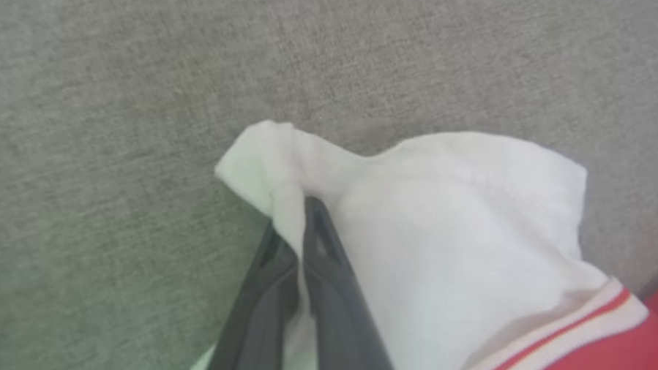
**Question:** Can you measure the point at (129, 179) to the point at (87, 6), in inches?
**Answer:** About 2.0 inches, straight-line.

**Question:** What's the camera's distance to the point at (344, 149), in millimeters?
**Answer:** I'd say 115 millimeters.

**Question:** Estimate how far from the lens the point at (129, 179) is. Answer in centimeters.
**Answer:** Estimated at 10.0 centimeters.

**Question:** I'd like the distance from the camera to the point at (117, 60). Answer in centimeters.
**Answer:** It's roughly 10.0 centimeters from the lens.

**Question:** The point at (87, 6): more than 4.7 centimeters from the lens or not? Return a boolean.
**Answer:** True

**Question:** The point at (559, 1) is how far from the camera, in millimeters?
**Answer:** Somewhere near 141 millimeters.

